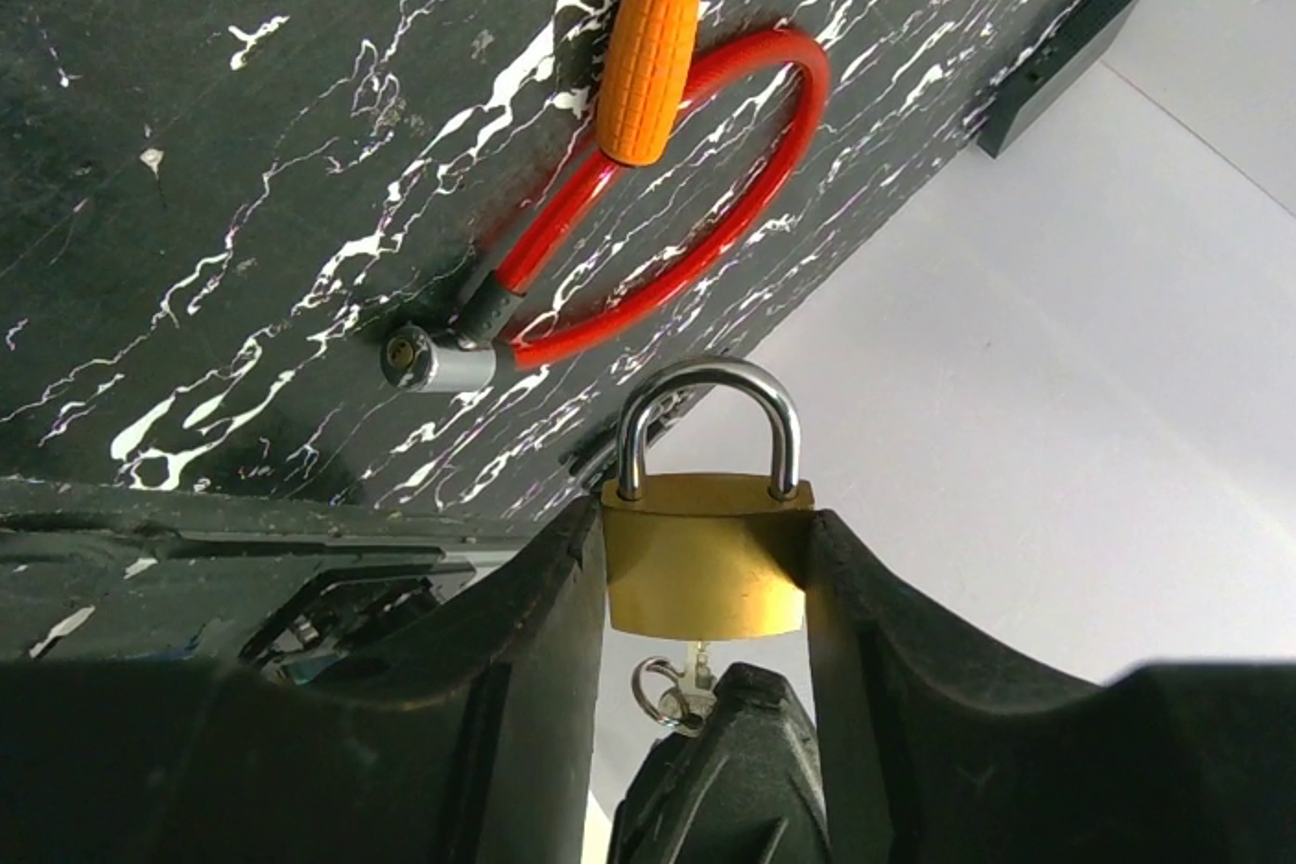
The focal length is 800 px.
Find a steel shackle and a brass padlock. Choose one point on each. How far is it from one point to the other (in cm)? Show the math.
Steel shackle: pixel (712, 371), depth ≈ 13.4 cm
Brass padlock: pixel (701, 531), depth ≈ 13.8 cm
Gap across the image ≈ 2.8 cm
Depth gap = 13.8 - 13.4 = 0.4 cm
Total distance = √(gap across the image² + depth gap²) = √(2.8² + 0.4²) = 2.8 cm
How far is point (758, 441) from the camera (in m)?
0.774
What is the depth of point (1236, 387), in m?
0.743
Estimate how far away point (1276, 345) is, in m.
0.746
